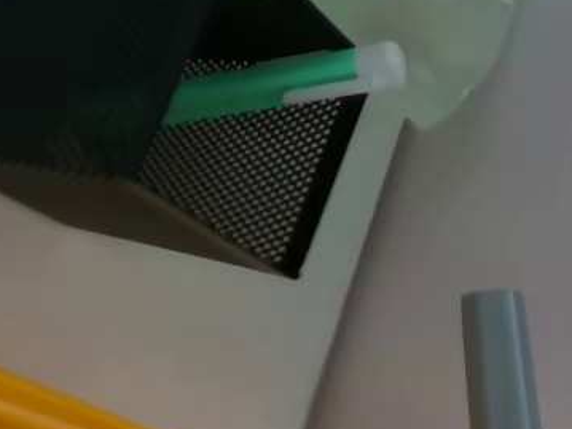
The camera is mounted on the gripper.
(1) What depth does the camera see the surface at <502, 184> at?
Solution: Roughly 45.0 cm
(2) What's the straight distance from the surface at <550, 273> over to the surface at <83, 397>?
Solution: Roughly 20.3 cm
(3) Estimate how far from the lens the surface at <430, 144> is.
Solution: Roughly 48.4 cm
